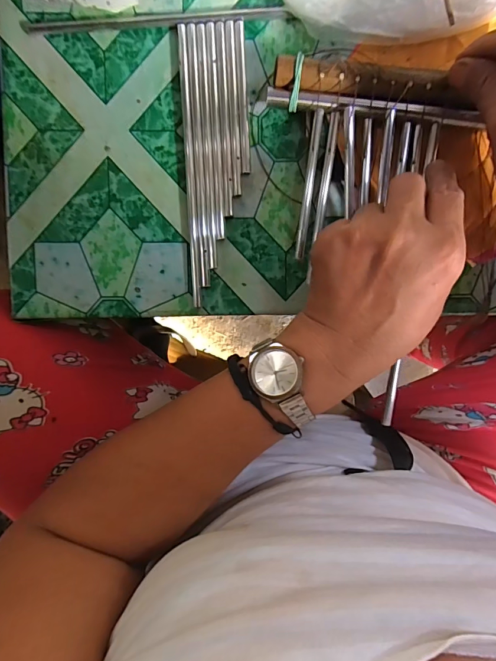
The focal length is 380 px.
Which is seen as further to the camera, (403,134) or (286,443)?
(286,443)

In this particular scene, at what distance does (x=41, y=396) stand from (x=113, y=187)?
0.514 feet

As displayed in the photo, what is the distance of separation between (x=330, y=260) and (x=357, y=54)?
15.7cm

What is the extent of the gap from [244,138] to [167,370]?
218mm

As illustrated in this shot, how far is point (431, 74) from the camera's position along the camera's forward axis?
241 millimetres

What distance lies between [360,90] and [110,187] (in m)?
0.179

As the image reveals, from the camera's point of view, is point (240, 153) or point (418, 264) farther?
point (240, 153)

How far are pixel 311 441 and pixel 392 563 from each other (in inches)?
6.03

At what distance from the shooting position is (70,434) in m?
0.281

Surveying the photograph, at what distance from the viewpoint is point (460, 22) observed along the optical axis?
240 mm

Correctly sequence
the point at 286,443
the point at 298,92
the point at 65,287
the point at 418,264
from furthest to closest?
the point at 286,443, the point at 65,287, the point at 298,92, the point at 418,264

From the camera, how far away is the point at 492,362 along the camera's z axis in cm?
40.9

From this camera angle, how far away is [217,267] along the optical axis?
0.273 metres

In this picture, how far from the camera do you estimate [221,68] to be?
0.260 meters

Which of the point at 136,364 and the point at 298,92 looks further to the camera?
the point at 136,364

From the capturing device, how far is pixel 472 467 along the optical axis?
36.1 cm

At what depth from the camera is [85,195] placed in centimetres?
27.0

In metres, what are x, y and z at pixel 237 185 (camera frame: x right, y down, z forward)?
(-0.008, -0.102, 0.267)

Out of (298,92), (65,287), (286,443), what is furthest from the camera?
(286,443)

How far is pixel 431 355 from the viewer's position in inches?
24.16

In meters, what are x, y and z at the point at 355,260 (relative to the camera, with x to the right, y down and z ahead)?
(0.058, -0.038, 0.208)

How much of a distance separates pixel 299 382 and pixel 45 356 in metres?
0.190

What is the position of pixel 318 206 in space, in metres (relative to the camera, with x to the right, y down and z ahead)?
(0.048, -0.085, 0.262)
